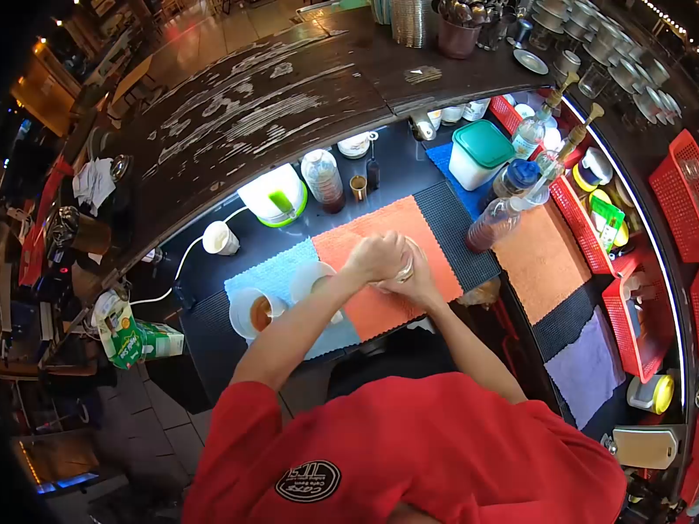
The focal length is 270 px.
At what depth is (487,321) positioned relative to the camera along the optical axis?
1260 mm

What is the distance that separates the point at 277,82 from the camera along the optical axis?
17.20 inches

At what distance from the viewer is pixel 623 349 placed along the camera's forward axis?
477mm

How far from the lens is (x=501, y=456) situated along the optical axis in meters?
0.174

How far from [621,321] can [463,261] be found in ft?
1.884

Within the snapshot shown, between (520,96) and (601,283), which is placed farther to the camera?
(520,96)

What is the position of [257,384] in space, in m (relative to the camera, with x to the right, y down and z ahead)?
(-0.114, 0.145, 0.286)

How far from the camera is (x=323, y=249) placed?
0.683 metres

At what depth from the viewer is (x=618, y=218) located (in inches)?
16.77

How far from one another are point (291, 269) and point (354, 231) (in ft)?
0.614

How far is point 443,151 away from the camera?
70.9cm

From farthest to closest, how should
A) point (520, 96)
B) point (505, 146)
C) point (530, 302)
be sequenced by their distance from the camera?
point (520, 96), point (530, 302), point (505, 146)

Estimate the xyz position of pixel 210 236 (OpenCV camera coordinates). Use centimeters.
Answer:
(-38.3, -7.0, 66.7)

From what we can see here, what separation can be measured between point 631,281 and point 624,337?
0.186 metres

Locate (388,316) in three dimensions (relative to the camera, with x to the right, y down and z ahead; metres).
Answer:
(0.093, 0.129, 0.625)

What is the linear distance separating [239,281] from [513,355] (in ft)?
4.121

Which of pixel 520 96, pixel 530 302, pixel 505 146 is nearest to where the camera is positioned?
pixel 505 146

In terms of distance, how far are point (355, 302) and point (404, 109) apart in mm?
435

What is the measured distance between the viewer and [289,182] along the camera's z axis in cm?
64.2

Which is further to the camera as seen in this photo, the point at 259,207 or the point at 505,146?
the point at 259,207

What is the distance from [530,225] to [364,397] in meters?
0.655

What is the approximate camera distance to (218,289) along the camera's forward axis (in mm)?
707

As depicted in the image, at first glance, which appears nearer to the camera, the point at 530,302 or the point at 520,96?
the point at 530,302
